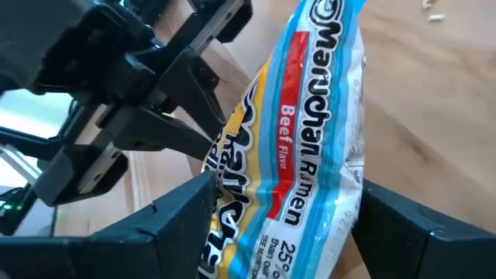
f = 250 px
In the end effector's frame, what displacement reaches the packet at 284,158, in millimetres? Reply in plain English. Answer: Using the gripper's own axes, the move from the fingertips to the packet at 284,158 is 1 mm right, 17 mm up and 11 mm back.
